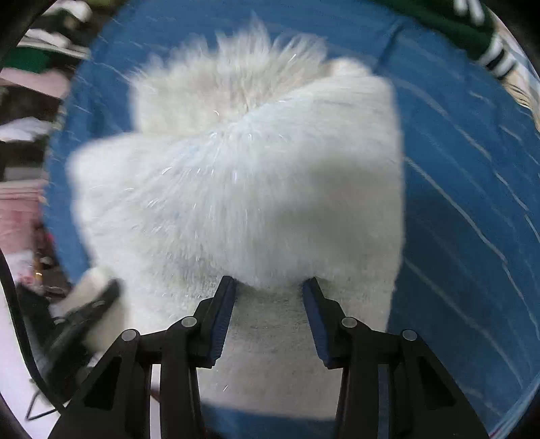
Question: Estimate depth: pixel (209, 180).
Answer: about 13.6 cm

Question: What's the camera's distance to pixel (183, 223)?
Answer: about 14.0 cm

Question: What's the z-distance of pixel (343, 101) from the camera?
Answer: about 12.5 cm

